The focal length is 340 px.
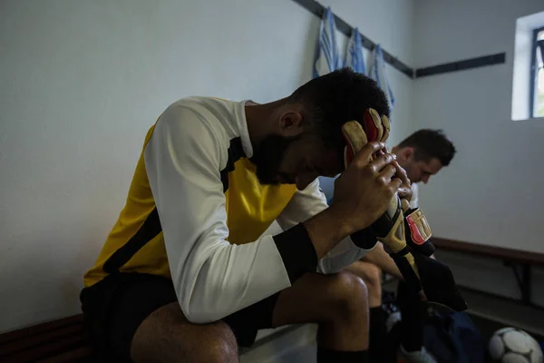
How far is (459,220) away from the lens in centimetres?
233

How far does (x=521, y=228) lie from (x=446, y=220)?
17.2 inches

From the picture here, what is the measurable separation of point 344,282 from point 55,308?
756 millimetres

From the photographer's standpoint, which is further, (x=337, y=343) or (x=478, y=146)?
(x=478, y=146)

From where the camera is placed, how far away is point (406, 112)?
2.57m

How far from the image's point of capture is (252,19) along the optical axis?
1.41 meters

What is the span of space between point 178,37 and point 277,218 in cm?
71

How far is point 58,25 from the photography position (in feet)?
2.89

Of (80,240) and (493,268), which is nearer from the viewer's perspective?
(80,240)

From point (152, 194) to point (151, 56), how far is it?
0.61 meters

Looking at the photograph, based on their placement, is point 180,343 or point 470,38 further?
point 470,38

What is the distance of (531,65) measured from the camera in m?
2.27

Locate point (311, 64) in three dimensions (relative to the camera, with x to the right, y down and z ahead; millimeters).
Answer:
(199, -589, 1713)

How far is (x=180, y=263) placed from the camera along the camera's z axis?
1.71 feet

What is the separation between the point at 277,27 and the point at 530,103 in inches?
73.2

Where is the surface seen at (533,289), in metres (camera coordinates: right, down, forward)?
(1.56, 0.65, 2.02)

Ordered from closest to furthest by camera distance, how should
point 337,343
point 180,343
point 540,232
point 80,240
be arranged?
point 180,343, point 337,343, point 80,240, point 540,232

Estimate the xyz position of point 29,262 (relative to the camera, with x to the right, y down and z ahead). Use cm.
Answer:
(-61, 20, 85)

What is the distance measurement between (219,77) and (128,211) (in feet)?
2.36

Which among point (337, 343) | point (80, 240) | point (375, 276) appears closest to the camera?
point (337, 343)

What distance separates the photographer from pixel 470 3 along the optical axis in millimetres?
2344

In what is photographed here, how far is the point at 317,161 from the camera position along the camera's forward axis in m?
0.70

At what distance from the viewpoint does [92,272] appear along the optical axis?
0.76 m
